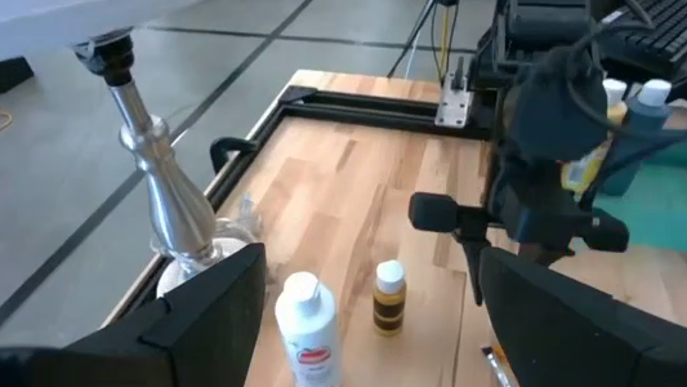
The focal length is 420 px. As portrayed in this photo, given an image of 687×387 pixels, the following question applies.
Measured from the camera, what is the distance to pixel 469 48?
8.697 ft

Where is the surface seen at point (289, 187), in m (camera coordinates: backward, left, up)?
(-0.647, 0.084, 0.009)

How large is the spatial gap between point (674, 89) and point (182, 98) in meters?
2.418

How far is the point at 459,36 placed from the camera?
2782 millimetres

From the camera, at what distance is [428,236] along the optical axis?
0.563m

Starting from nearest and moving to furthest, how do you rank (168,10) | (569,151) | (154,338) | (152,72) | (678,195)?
(154,338) < (168,10) < (569,151) < (678,195) < (152,72)

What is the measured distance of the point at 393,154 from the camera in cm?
69.4

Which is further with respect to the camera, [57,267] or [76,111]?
[76,111]

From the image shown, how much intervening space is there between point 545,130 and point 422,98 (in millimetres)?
531

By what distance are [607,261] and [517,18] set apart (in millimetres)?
340

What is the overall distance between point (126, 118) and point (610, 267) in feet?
1.814

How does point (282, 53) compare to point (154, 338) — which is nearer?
point (154, 338)

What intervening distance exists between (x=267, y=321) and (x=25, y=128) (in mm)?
2584

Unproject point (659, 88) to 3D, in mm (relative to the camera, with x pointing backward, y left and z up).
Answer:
(-502, -379, 126)

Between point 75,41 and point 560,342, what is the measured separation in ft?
0.698

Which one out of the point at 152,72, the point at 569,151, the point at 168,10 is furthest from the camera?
the point at 152,72

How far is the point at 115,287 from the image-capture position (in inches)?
60.02

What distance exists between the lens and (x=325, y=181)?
25.72 inches

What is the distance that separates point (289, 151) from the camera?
2.336 ft

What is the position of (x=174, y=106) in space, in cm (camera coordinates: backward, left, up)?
(-242.4, 99.2, 51.1)

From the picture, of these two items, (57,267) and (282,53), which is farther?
(282,53)

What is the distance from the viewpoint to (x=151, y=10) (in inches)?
7.64

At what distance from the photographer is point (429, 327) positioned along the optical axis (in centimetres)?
46.9
